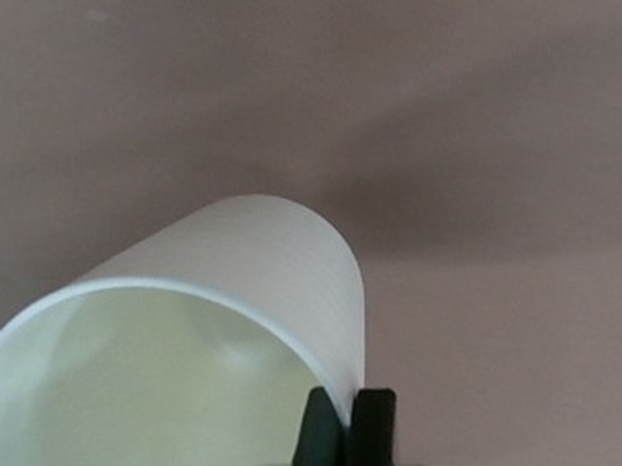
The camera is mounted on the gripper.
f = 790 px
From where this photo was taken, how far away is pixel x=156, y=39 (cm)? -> About 25 centimetres.
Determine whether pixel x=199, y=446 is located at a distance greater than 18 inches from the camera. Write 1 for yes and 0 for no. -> 0
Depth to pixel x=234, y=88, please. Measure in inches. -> Approximately 10 inches.
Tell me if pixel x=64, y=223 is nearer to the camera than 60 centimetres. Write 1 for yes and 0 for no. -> 1
